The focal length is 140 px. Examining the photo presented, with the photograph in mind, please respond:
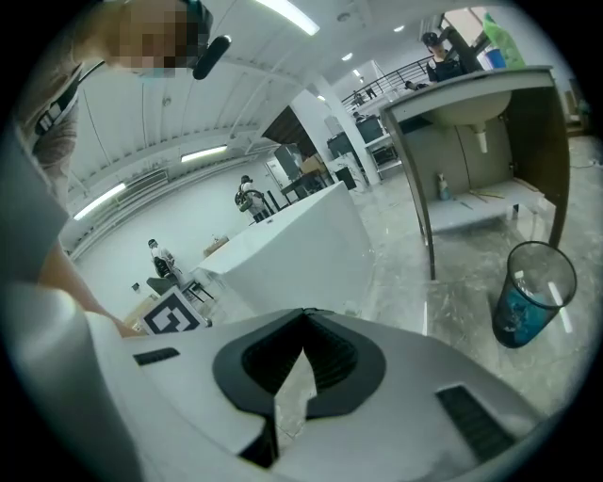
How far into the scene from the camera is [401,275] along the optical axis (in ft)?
2.209

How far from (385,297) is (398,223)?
2.429 ft

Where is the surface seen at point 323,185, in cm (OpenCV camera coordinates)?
(52.8, -131.1, 333.1)

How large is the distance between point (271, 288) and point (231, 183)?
184.35 inches

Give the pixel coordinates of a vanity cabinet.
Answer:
[471, 123]

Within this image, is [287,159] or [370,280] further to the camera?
[287,159]

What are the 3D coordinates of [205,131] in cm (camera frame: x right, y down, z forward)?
(-207.4, -234.5, 229.0)

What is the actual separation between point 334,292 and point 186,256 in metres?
3.987

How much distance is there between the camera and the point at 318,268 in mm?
494

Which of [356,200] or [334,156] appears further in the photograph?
[334,156]

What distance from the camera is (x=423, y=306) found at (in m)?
0.469

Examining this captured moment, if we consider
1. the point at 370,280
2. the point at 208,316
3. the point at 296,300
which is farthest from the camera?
the point at 208,316

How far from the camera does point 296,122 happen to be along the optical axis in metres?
3.357

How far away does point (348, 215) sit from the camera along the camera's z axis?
27.87 inches

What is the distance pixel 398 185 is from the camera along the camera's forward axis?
1.821 m

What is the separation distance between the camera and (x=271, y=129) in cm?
347.2

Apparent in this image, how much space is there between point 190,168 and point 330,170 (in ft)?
12.352

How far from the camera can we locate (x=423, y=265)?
630mm
